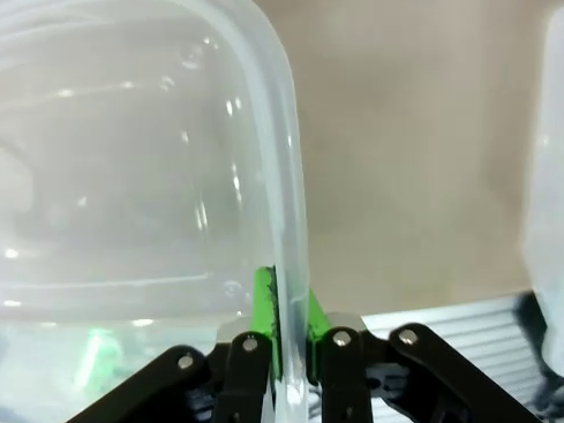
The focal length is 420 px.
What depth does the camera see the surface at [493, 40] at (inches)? 7.4
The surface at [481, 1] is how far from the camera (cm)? 17.7
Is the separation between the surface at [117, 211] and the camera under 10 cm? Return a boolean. False
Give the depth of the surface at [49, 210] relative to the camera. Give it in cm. 22.6
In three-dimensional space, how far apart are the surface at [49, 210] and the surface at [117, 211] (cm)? 4.7
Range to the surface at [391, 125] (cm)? 21.5
